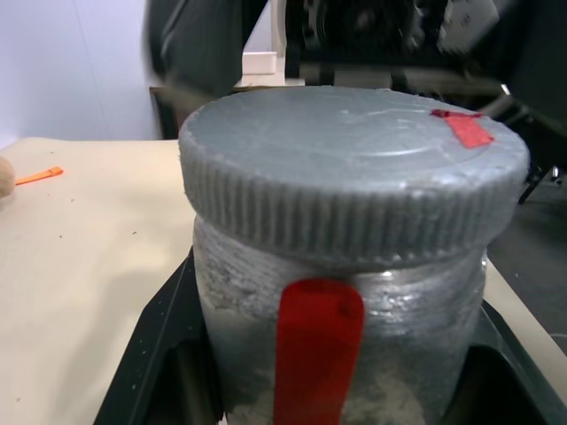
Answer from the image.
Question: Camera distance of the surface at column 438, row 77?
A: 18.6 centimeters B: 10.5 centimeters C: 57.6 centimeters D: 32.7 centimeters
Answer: B: 10.5 centimeters

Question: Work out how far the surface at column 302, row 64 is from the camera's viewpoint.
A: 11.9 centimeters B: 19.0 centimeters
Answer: A: 11.9 centimeters

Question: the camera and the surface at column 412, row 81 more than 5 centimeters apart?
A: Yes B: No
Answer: A: Yes

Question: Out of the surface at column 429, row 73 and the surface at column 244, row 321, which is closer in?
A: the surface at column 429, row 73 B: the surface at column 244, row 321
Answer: B: the surface at column 244, row 321

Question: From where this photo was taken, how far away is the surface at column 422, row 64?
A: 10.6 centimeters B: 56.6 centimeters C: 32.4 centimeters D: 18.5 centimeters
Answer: A: 10.6 centimeters

